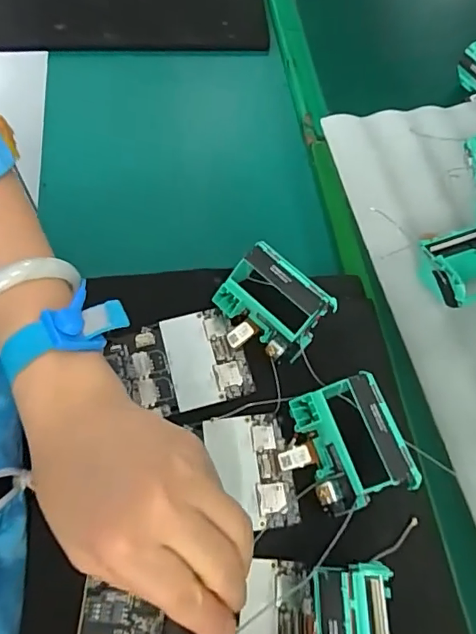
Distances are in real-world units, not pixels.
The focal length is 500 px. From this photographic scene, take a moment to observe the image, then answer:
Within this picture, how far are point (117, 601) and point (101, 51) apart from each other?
521mm

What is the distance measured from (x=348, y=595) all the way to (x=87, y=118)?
57.7 centimetres

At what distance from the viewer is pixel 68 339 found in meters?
0.27

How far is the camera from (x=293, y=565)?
31.4cm

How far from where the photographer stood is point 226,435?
33.9 cm

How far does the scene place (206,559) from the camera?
0.24 m

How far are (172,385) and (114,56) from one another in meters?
0.41

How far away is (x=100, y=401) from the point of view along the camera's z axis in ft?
0.86

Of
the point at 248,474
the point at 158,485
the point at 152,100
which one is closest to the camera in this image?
the point at 158,485

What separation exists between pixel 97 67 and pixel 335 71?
21.41 inches

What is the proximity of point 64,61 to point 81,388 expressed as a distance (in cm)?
44.3

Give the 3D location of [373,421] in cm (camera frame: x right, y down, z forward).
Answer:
(7.7, 5.8, 30.4)

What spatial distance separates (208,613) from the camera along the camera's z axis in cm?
24.6

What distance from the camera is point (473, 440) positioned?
0.38m

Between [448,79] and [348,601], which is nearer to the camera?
[348,601]

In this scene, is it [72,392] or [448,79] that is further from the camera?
[448,79]

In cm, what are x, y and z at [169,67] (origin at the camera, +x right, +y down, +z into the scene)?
(-8.1, -29.3, 54.8)

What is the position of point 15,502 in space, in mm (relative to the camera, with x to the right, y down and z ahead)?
(-122, 99, 282)

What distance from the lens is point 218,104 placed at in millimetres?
592

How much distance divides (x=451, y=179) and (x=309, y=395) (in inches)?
11.39

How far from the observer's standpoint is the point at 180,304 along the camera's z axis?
1.210ft

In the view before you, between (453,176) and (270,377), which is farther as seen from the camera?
(453,176)

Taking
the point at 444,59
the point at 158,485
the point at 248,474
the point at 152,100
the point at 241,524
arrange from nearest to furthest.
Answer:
the point at 158,485, the point at 241,524, the point at 248,474, the point at 152,100, the point at 444,59
